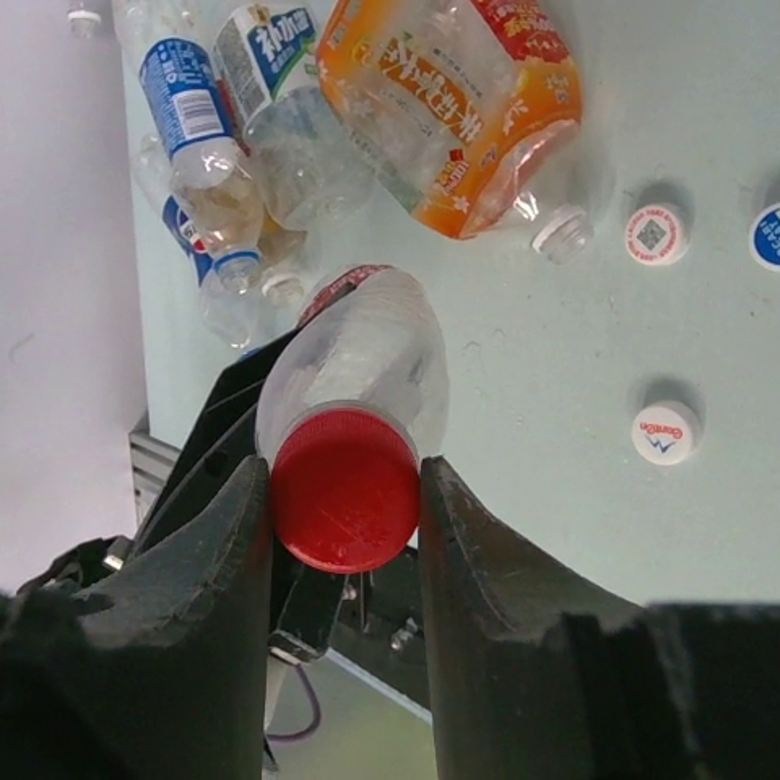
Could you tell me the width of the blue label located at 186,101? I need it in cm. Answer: Roughly 4.6 centimeters
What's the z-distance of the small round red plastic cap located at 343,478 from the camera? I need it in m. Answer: Roughly 0.133 meters
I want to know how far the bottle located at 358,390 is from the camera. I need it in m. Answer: Roughly 0.155 meters
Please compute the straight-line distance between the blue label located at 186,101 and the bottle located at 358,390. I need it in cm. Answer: Roughly 36.5 centimeters
